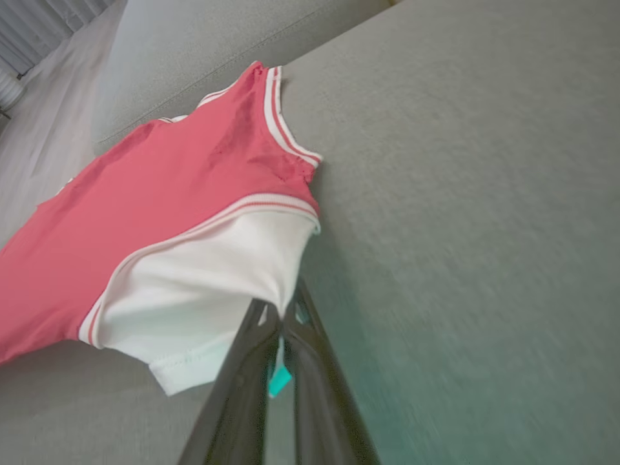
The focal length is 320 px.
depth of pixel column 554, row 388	5.2 inches.
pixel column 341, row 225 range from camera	7.9 inches.
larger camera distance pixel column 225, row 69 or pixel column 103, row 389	Pixel column 225, row 69.
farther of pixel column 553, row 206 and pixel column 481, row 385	Pixel column 553, row 206.
